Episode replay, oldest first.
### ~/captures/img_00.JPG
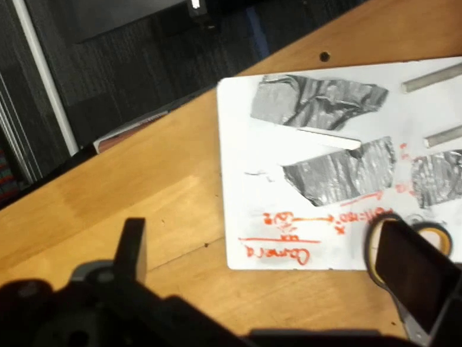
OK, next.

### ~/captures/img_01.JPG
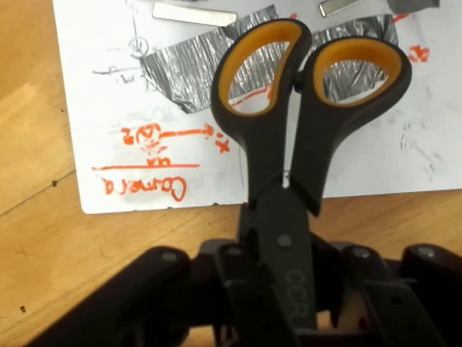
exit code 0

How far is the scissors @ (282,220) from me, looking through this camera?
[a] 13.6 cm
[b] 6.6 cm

[a] 13.6 cm

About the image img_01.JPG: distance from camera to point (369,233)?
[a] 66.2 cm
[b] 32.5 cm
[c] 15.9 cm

[b] 32.5 cm

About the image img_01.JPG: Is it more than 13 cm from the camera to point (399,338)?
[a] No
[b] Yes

[a] No

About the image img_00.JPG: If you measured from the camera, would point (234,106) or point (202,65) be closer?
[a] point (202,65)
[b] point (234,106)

[b] point (234,106)

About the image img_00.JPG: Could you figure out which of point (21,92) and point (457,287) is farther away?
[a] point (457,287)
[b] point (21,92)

[b] point (21,92)

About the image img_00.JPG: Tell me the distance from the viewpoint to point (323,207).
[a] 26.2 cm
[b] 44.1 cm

[b] 44.1 cm

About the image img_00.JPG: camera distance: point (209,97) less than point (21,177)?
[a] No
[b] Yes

[b] Yes

